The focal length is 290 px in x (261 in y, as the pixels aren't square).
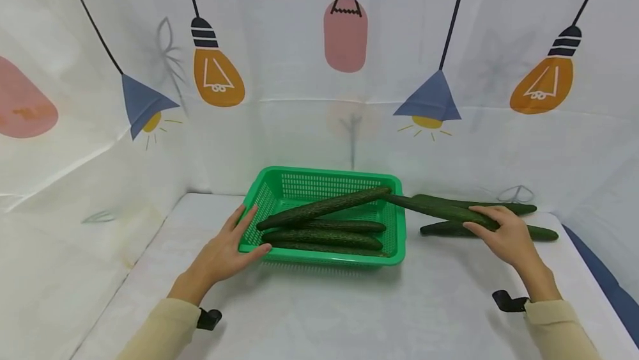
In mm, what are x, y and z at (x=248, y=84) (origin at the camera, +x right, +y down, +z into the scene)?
(-136, -203, 578)

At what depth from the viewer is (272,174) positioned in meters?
0.748

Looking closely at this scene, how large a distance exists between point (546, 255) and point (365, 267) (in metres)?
0.406

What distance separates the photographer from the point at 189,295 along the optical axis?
47.7cm

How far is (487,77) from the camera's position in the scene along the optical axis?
0.518m

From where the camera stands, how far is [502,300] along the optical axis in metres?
0.474

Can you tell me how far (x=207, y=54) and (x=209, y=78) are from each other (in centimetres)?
4.8

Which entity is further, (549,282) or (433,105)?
(433,105)

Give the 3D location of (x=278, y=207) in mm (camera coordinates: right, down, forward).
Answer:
(-107, 80, 783)

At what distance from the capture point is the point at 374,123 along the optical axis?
0.624m

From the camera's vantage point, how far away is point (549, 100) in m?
0.529

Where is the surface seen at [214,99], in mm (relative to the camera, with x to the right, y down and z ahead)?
(-208, -180, 610)

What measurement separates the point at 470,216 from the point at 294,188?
437 millimetres

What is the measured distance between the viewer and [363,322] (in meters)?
0.546

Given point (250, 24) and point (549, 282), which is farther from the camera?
point (250, 24)

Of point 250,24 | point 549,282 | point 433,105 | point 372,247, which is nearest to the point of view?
point 549,282

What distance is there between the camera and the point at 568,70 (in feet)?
1.597

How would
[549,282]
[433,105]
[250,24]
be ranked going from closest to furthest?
[549,282], [250,24], [433,105]

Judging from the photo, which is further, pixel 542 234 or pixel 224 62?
pixel 542 234

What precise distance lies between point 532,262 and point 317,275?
0.401 metres

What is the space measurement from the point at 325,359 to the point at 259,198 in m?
0.391

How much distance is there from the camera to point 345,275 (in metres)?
0.618

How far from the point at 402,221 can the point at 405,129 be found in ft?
0.723
